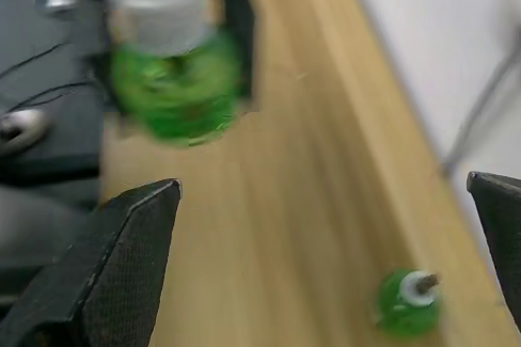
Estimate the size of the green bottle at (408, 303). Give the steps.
Real size ≈ 4.5 cm
Edges: (408, 270), (408, 336)
Size in the image = 336 - 270 = 66 px
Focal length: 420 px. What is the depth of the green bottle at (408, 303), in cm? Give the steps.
Distance from the camera = focal length · real size / size in the image = 420 · 4.5 / 66 = 28.6 cm
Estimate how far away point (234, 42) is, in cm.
16.0
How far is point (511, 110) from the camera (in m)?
0.327
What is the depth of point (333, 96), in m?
0.419
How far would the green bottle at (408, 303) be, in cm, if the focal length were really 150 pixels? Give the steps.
Distance from the camera = focal length · real size / size in the image = 150 · 4.5 / 66 = 10.2 cm
